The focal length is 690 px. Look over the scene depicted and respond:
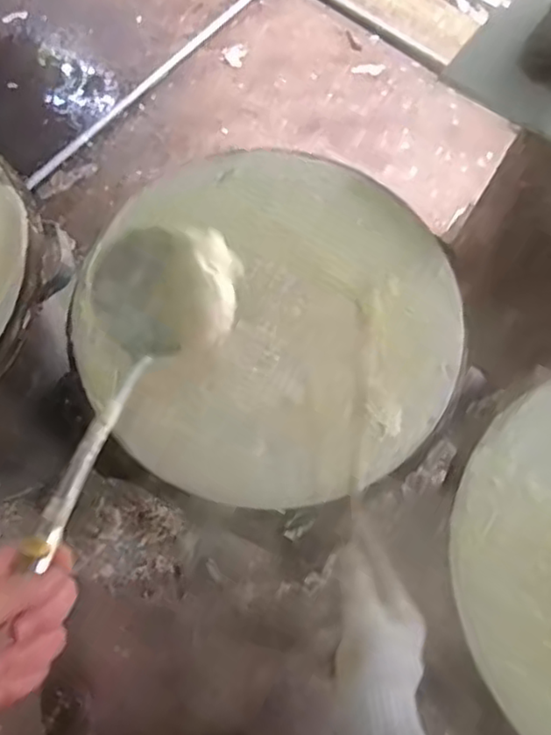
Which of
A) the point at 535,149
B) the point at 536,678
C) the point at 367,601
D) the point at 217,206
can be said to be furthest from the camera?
the point at 535,149

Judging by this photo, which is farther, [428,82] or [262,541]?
[428,82]

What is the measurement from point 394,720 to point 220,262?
333 mm

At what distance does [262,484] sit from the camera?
0.65m

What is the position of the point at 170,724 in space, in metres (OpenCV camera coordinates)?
(-0.202, 0.677, 1.345)

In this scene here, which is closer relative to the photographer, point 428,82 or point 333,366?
point 333,366

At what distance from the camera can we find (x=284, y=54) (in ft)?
6.18

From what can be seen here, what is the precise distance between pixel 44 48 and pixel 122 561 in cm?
143.7

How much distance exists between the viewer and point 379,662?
49.2cm

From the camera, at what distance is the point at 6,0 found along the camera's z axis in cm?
191.8

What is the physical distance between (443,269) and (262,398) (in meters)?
0.24

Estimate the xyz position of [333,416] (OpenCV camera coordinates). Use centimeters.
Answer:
(5.3, 4.5, 65.9)

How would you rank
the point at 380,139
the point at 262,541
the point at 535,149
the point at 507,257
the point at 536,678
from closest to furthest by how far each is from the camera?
the point at 536,678 < the point at 535,149 < the point at 507,257 < the point at 262,541 < the point at 380,139

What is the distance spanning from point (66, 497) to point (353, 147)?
5.013 ft

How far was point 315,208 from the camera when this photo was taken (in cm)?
74.4

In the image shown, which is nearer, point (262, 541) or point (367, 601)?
point (367, 601)

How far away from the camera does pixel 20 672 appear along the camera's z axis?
0.38 m

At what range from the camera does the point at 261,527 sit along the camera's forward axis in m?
1.39

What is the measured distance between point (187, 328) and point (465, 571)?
1.119ft

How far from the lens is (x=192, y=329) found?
51.0 cm

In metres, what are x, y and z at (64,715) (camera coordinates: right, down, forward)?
(-0.389, 0.636, 1.284)

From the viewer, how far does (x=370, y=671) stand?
487 mm

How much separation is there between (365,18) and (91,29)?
789 mm
